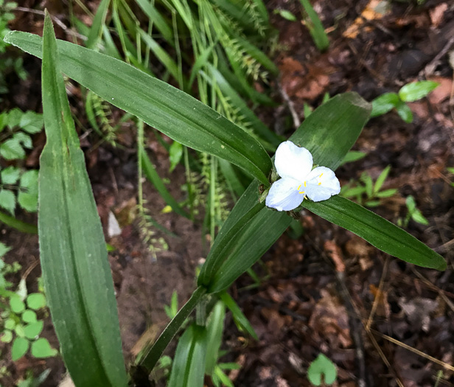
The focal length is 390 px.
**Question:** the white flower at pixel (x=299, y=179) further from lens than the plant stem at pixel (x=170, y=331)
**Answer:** No

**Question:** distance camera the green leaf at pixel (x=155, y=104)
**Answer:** 17.8 centimetres.

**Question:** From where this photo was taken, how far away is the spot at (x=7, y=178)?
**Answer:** 28.5 centimetres, roughly.

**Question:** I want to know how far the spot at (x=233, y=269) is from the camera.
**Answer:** Estimated at 21.7 centimetres.

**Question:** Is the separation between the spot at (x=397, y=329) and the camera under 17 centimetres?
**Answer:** No

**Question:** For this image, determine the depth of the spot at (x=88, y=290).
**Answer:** 18.8 centimetres from the camera.

